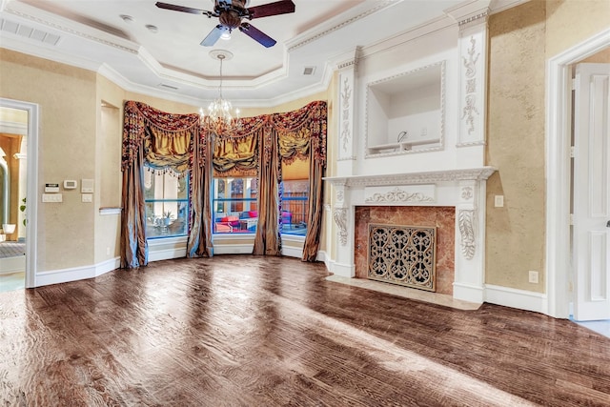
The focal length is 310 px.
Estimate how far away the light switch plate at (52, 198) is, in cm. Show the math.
Edge pixels: (41, 198), (62, 197)
Real size ~ 29.7 cm
Size in the image = sqrt((62 - 41)**2 + (198 - 197)**2) = 21 px
Depth = focal length * real size / size in the image = 310 * 29.7 / 21 = 438.4 cm
